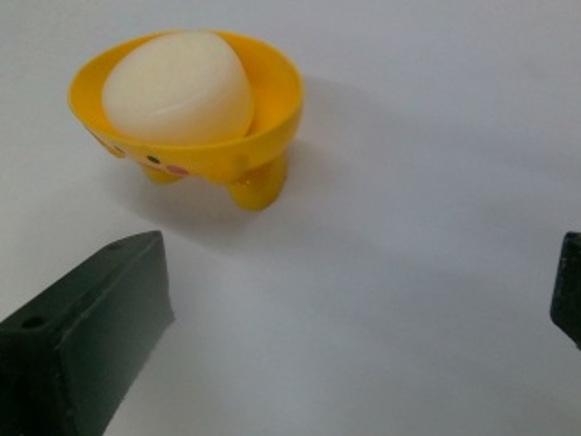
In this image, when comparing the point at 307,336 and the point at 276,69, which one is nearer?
the point at 307,336

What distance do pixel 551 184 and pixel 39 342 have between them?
196 mm

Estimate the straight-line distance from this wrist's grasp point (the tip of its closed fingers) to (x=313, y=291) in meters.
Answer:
0.072

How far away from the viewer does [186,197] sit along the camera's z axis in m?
0.226

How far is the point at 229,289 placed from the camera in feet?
0.620

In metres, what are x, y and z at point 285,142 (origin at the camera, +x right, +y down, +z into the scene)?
(-0.002, -0.033, 0.173)

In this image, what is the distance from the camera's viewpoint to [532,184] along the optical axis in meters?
0.175

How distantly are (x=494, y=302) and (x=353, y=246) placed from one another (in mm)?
65

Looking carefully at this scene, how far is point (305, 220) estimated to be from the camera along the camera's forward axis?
198mm

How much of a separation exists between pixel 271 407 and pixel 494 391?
8.5 cm

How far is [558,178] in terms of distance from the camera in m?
0.173

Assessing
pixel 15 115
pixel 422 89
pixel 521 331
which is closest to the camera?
pixel 521 331

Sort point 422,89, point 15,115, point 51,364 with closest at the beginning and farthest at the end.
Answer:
point 51,364
point 422,89
point 15,115

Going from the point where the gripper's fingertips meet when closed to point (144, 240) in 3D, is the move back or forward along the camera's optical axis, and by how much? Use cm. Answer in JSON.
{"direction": "back", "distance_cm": 2.2}

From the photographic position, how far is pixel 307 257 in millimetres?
187

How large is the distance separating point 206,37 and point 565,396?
0.207 meters

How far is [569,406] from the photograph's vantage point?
0.129 meters

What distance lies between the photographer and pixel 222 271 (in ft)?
0.640

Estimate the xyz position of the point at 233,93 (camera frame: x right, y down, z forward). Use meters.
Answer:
(-0.024, -0.054, 0.173)

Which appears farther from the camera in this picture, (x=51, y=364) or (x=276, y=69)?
(x=276, y=69)

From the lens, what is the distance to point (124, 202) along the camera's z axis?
0.775 ft

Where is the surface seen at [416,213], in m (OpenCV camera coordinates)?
(0.060, -0.002, 0.183)

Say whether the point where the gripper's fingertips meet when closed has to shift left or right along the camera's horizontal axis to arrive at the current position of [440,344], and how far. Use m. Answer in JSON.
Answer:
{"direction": "right", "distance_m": 0.041}

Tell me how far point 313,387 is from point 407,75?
17.9 cm

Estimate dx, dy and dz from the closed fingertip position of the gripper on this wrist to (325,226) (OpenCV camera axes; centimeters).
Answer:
(0.0, -0.2, 8.2)

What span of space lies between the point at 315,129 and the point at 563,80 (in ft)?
0.450
